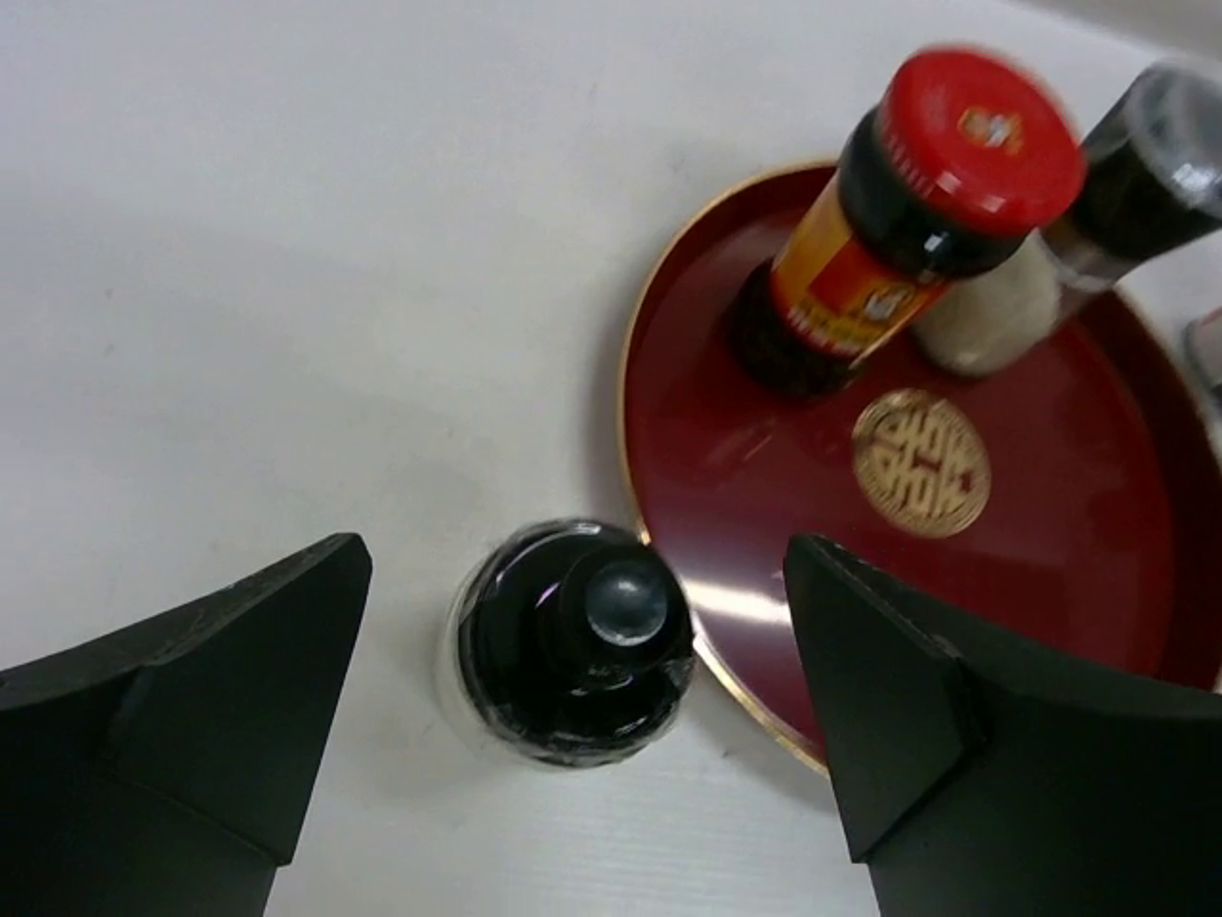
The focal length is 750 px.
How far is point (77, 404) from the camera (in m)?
0.268
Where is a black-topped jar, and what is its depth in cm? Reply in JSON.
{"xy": [575, 640], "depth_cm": 14.4}
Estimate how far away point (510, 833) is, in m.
0.255
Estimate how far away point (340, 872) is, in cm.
24.0
